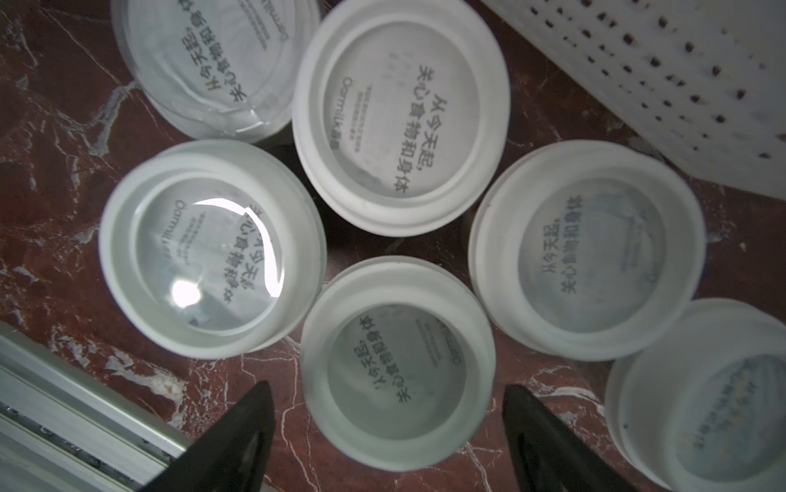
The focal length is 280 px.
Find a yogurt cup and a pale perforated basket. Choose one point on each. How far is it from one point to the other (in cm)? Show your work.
Yogurt cup: pixel (214, 250), depth ≈ 9.9 cm
Pale perforated basket: pixel (680, 64), depth ≈ 8.7 cm
Difference across the image ≈ 16.5 cm
Depth difference = 9.9 - 8.7 = 1.2 cm
Distance = sqrt(difference across the image^2 + depth difference^2) = sqrt(16.5^2 + 1.2^2) = 16.5 cm
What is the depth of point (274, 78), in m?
0.101
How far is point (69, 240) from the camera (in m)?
0.169
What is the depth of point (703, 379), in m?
0.091
